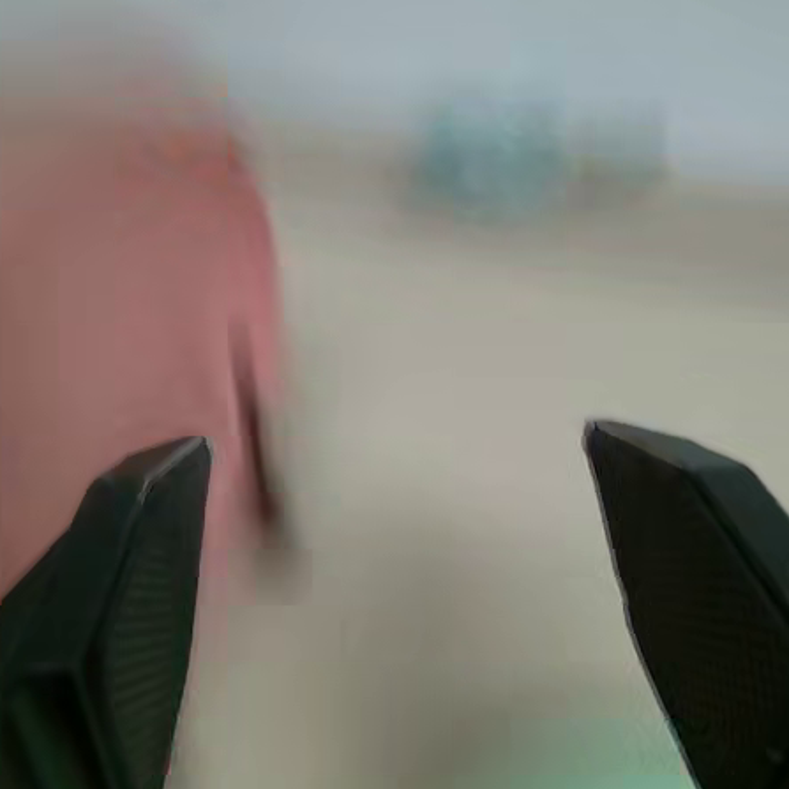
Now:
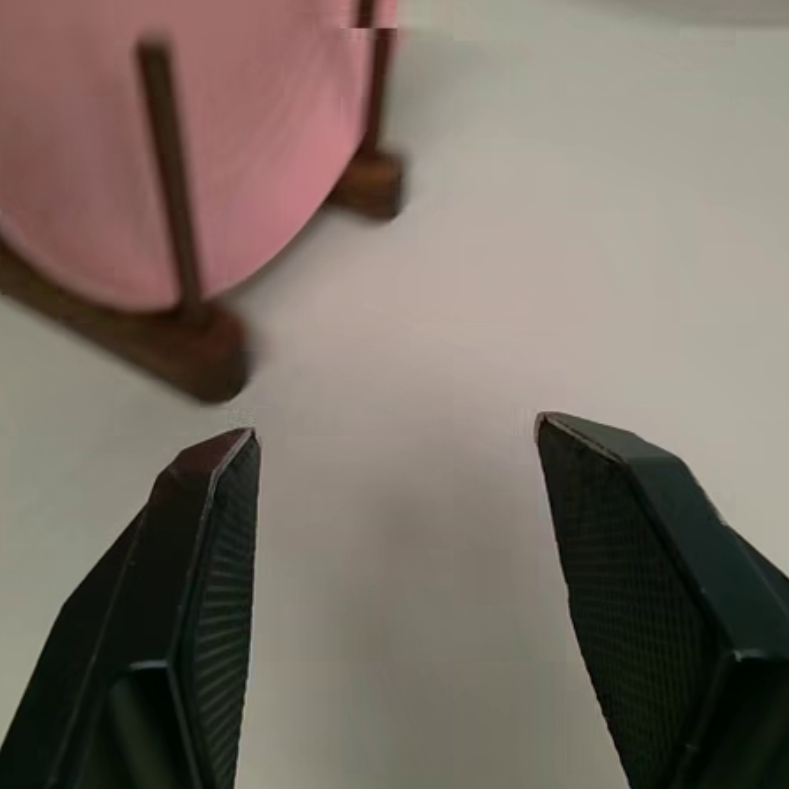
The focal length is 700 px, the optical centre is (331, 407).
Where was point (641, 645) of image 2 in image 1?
on the gripper
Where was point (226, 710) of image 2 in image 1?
on the gripper
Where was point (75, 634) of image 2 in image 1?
on the gripper
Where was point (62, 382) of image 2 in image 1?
out of view
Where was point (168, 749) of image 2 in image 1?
on the gripper
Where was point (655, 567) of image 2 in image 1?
on the gripper
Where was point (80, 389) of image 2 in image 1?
out of view
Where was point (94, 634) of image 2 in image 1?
on the gripper
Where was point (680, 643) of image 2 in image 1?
on the gripper
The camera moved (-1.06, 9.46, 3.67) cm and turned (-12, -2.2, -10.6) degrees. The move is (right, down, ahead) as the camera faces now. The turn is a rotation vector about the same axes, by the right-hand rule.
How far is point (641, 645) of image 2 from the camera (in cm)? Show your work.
Match in image 1: it moves with the camera, so can't triangulate
Estimated depth ~ 6.9 cm
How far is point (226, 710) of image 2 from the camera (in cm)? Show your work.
Match in image 1: it moves with the camera, so can't triangulate
Estimated depth ~ 7.2 cm
